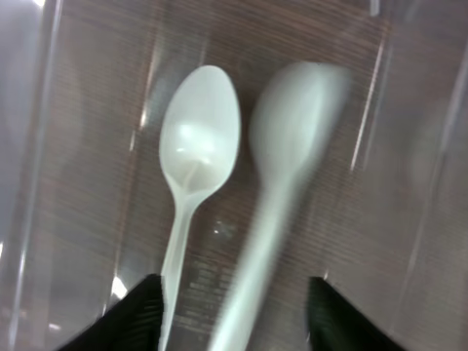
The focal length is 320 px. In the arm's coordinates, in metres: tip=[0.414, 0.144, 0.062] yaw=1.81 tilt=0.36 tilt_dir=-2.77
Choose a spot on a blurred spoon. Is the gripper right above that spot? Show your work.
Blurred spoon: pixel (269, 209)
Where the gripper would land: (242, 230)
Offset right in the picture ≈ 0.014 m
Offset up in the picture ≈ 0.012 m
Picture right, in the arm's axes = (cos(yaw), sin(yaw)) = (cos(1.81), sin(1.81)) = (-0.237, 0.972)
Picture up, in the arm's axes = (-sin(yaw), cos(yaw)) = (-0.972, -0.237)
Move = offset right * picture right + offset up * picture up = 0.014 * (-0.237, 0.972) + 0.012 * (-0.972, -0.237) = (-0.015, 0.011) m
New position = tip + move = (0.414, 0.144) + (-0.015, 0.011) = (0.399, 0.155) m
Distance to move = sqrt((-0.015)^2 + 0.011^2) = 0.019 m
Lined up (within 0.02 m)? 0.019 < 0.02, so yes
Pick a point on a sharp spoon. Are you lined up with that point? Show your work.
Sharp spoon: pixel (201, 127)
Where the gripper would land: (242, 230)
Offset right in the picture ≈ -0.015 m
Offset up in the picture ≈ 0.051 m
Picture right, in the arm's axes = (cos(yaw), sin(yaw)) = (cos(1.81), sin(1.81)) = (-0.237, 0.972)
Picture up, in the arm's axes = (-sin(yaw), cos(yaw)) = (-0.972, -0.237)
Move = offset right * picture right + offset up * picture up = -0.015 * (-0.237, 0.972) + 0.051 * (-0.972, -0.237) = (-0.046, -0.027) m
New position = tip + move = (0.414, 0.144) + (-0.046, -0.027) = (0.368, 0.117) m
Distance to move = sqrt((-0.046)^2 + (-0.027)^2) = 0.053 m
Lined up (within 0.02 m)? 0.053 >= 0.02, so no
